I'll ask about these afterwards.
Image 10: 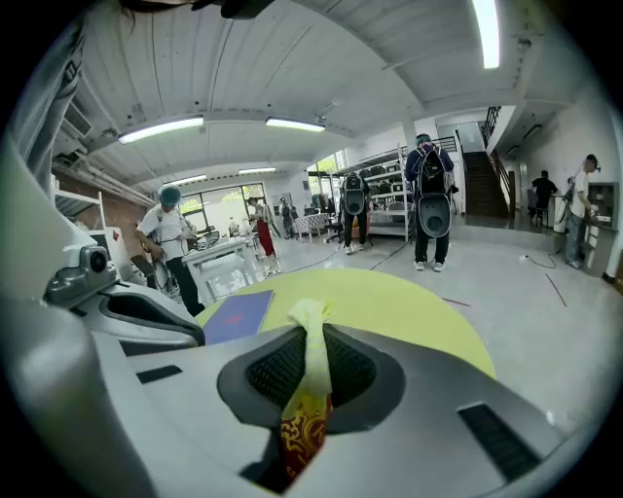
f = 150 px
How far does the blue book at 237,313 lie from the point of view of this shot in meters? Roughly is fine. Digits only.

0.3

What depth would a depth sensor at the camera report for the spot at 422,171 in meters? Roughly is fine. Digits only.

1.2

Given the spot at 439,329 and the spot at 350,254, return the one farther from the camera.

spot at 350,254

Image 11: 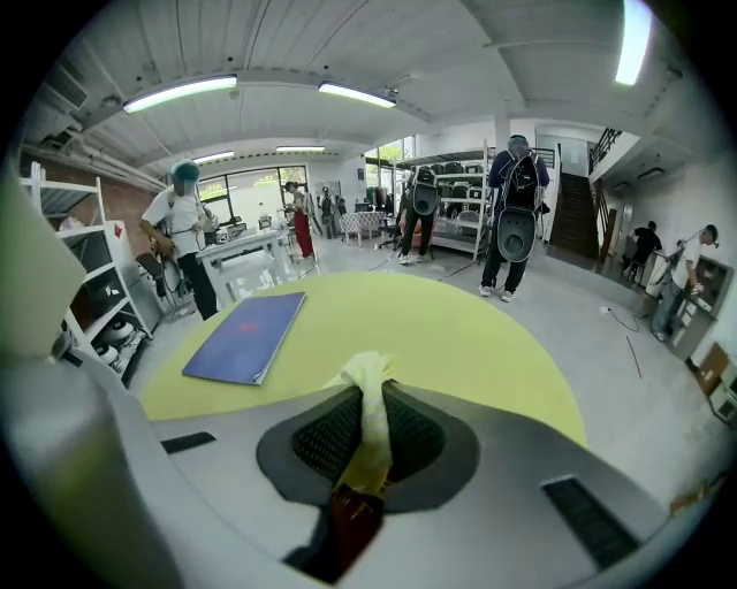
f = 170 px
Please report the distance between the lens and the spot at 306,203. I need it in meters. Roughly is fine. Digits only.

3.0

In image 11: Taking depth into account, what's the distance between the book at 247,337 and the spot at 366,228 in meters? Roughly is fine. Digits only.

4.1

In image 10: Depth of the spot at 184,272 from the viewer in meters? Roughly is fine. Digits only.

1.2

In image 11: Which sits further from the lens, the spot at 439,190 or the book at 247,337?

spot at 439,190

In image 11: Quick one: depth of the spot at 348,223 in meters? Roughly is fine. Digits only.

4.0

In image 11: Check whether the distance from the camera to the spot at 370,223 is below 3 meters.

no

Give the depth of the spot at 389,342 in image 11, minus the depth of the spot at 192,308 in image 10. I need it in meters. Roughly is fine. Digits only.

-1.1

